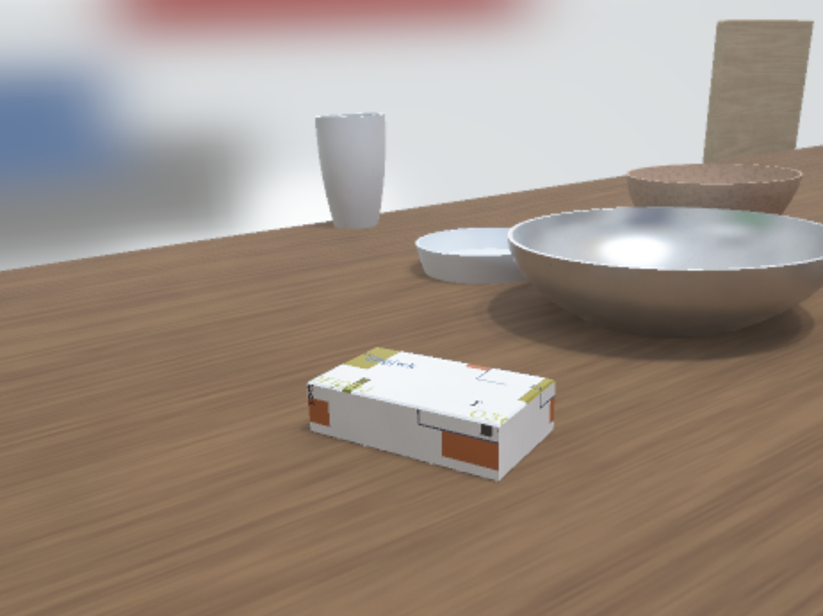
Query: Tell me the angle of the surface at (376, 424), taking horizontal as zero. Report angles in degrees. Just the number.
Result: 90
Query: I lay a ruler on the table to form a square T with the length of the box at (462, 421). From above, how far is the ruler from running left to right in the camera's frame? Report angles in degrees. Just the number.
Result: 57
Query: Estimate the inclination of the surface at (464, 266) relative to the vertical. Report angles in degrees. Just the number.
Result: 15
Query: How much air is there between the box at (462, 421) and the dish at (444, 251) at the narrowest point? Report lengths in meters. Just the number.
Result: 0.18
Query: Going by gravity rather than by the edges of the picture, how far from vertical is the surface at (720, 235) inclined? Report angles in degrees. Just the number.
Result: 31
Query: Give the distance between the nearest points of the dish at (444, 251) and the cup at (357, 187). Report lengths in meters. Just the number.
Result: 0.14
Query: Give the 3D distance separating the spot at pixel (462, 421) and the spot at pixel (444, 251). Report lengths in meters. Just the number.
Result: 0.32
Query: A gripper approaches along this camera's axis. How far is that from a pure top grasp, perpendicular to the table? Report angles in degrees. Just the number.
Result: 74
